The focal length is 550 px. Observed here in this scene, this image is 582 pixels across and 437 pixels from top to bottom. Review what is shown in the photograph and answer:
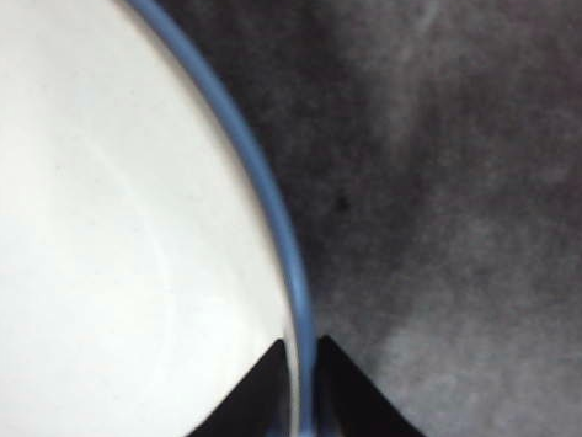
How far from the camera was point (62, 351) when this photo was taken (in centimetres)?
17.1

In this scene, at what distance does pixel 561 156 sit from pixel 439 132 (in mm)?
24

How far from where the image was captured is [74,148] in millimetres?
147

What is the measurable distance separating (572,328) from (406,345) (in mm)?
37

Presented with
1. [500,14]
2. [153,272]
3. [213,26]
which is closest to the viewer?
[500,14]

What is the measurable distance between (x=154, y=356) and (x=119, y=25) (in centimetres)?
8.9

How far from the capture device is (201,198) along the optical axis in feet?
0.445

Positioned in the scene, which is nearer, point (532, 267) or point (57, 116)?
point (532, 267)

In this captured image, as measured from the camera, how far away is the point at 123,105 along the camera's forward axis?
0.135 metres

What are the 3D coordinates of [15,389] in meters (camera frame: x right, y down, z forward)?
(-0.090, 0.056, 0.183)

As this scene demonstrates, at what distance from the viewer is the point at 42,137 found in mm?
149

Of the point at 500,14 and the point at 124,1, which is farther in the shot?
the point at 124,1

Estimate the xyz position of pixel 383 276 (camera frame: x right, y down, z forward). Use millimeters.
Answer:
(22, 14, 131)

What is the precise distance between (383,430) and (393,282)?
5.2 centimetres

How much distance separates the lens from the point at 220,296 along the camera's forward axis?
0.143 metres

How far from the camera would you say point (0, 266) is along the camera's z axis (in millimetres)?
169

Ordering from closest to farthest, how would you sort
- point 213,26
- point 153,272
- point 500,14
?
point 500,14, point 213,26, point 153,272

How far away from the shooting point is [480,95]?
111mm

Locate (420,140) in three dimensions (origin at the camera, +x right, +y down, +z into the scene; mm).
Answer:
(28, -17, 118)

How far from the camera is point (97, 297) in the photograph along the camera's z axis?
16.1 cm

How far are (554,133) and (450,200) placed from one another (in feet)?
0.078

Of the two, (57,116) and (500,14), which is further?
(57,116)

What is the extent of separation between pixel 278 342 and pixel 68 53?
85mm
